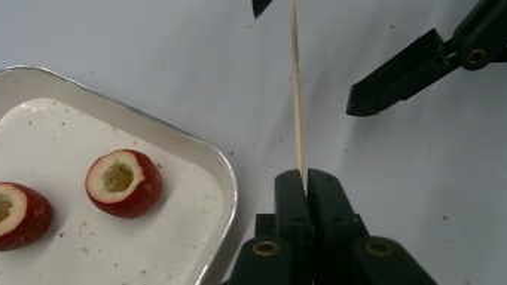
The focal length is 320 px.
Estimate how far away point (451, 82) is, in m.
0.176
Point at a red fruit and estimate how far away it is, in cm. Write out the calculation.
Pixel: (6, 211)
Endpoints: (5, 183), (5, 250)
Apparent span = 250 − 183 = 67 px
Real span ≈ 2.9 cm
Depth = focal length × real span / apparent span = 320 × 2.9 / 67 = 13.9 cm
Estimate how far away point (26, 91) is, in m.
0.171
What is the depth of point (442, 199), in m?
0.155
